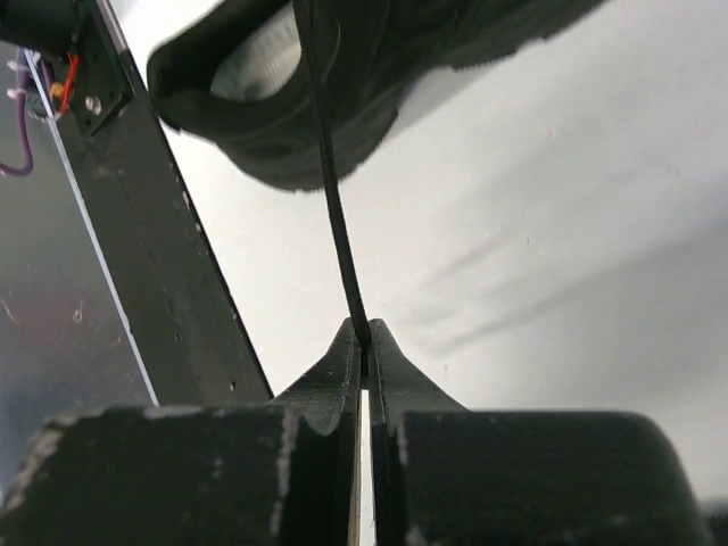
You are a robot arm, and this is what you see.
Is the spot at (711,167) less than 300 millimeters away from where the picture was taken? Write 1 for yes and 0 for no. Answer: 1
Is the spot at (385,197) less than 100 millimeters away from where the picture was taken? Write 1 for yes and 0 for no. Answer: 0
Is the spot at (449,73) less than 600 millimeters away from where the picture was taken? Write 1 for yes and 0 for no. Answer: 1
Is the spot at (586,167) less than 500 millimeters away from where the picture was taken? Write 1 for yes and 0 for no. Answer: 1
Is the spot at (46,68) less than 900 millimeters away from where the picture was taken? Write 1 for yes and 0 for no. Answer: 1
